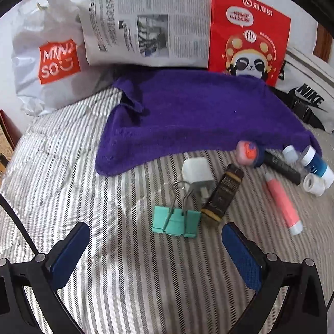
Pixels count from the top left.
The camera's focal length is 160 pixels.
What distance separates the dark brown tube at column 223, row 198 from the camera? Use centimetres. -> I'd estimate 15.3 centimetres.
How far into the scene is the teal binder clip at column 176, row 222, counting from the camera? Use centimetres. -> Maybe 13.4 centimetres.
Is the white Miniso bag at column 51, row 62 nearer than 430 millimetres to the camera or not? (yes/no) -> yes
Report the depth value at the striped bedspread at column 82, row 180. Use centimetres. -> Roughly 17.3 centimetres.
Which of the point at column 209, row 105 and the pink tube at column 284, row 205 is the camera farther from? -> The farther one is the point at column 209, row 105.
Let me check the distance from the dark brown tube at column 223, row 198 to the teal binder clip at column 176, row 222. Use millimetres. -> They're about 57 millimetres apart.
